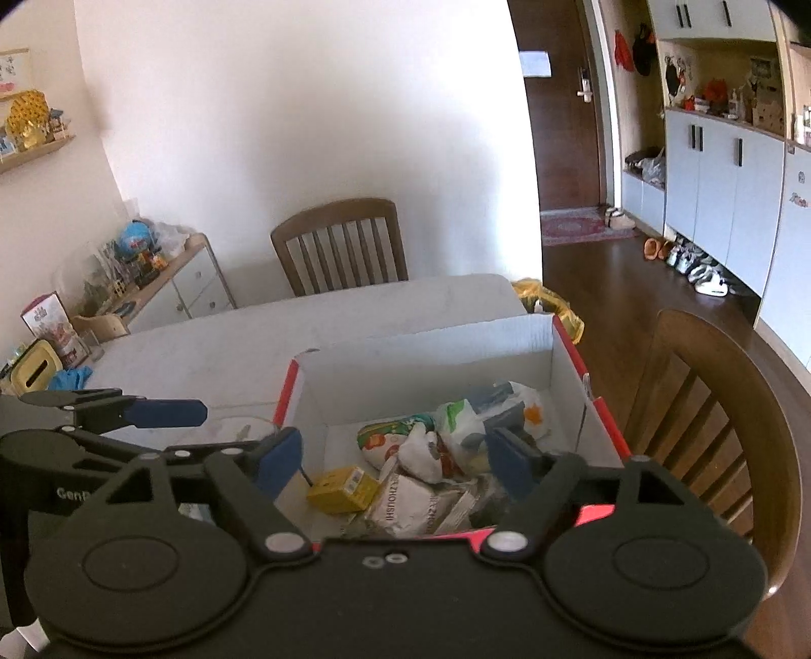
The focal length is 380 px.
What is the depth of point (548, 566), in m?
0.049
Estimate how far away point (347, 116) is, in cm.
109.2
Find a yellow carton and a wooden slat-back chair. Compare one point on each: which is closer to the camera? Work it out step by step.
Yellow carton: pixel (342, 489), depth ≈ 29.8 cm
Wooden slat-back chair: pixel (345, 244), depth ≈ 132.3 cm
Comparison: 29.8 < 132.3
Closer to the camera: yellow carton
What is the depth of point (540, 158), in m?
2.518
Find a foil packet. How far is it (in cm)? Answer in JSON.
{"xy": [416, 507], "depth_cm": 28.5}
